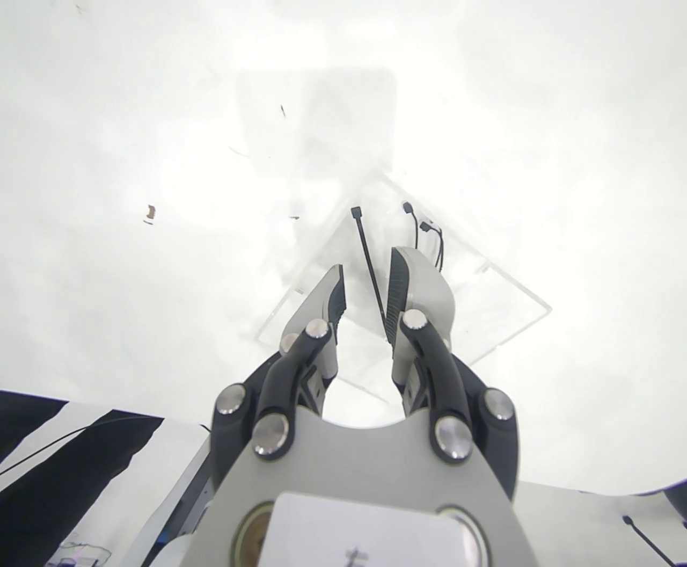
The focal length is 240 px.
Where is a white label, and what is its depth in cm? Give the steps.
Location: (311, 530)
Edges: (268, 529), (461, 529)
Apparent span = 461 - 268 = 193 px
Actual span ~ 3.6 cm
Depth = focal length * actual span / apparent span = 240 * 3.6 / 193 = 4.5 cm
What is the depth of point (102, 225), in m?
0.132
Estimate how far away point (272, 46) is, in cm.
9.4
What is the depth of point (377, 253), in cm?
13.7
